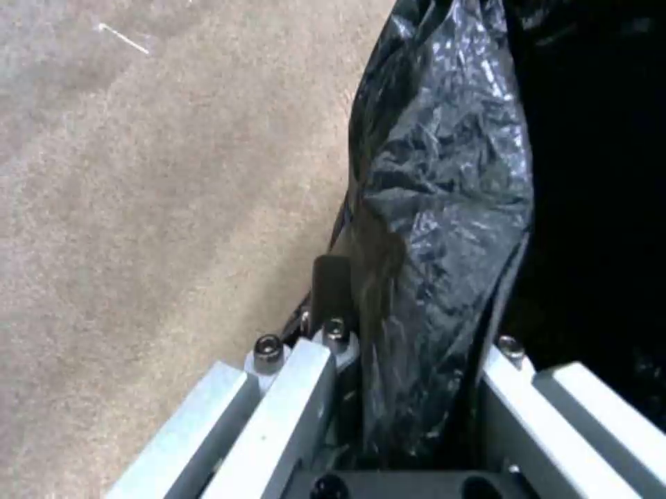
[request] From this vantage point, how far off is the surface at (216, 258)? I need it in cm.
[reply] About 32.7 centimetres from the camera.
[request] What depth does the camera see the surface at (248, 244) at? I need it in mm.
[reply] The camera is 343 millimetres from the surface at (248, 244).
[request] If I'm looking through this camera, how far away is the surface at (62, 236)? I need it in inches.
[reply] Estimated at 11.1 inches.
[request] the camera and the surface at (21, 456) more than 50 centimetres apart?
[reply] No.
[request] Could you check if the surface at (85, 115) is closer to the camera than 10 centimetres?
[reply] No.
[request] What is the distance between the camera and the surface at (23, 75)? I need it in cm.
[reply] I'd estimate 30.0 centimetres.
